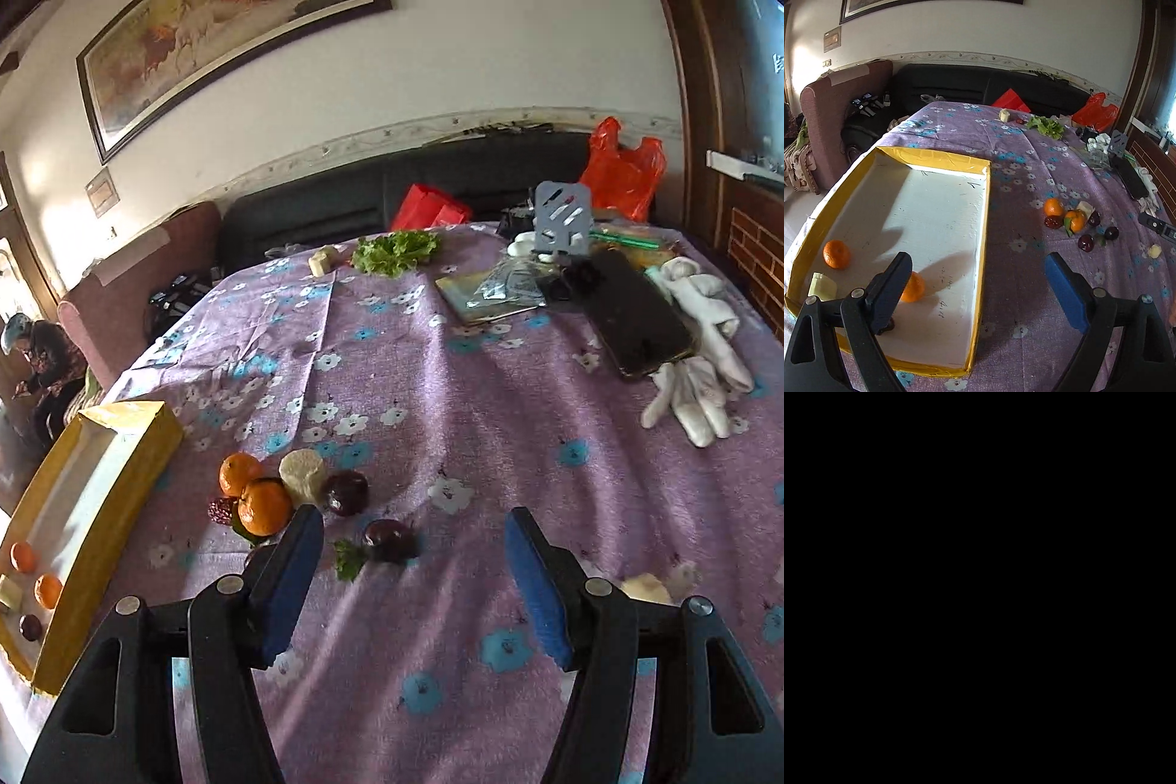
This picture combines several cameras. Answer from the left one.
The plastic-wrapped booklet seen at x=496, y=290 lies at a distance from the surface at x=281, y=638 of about 13 inches.
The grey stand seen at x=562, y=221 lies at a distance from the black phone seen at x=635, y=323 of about 5 inches.
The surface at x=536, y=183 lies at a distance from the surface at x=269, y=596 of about 58 inches.
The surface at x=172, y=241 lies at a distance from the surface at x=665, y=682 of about 74 inches.
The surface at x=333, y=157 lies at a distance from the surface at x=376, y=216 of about 17 inches.
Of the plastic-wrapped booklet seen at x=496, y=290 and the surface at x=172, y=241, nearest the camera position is the plastic-wrapped booklet seen at x=496, y=290.
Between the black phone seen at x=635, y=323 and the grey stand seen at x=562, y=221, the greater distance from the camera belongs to the grey stand.
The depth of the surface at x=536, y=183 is 45 inches.
